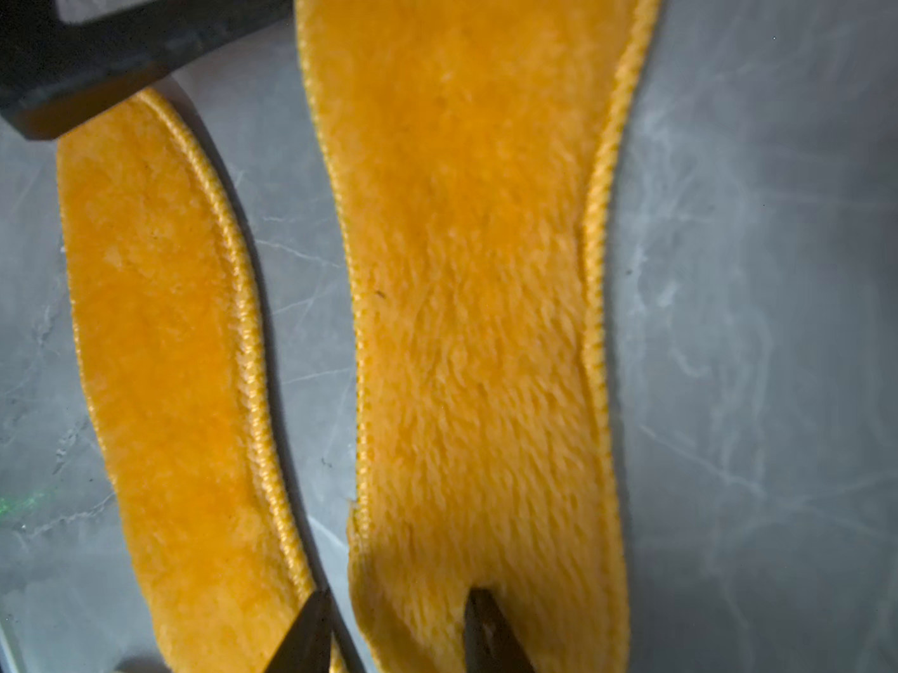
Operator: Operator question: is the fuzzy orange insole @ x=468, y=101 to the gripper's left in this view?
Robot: No.
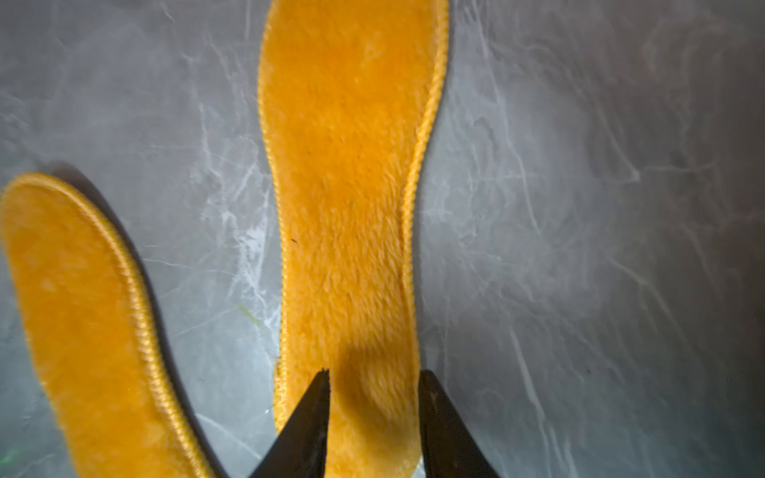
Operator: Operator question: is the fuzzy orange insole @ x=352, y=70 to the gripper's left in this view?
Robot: Yes.
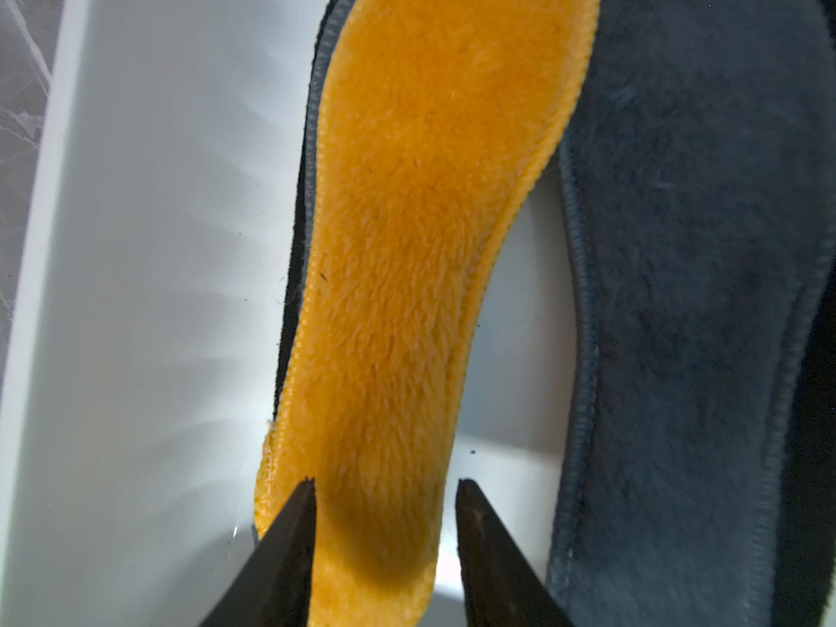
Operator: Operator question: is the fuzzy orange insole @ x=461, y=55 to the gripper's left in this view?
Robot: No.
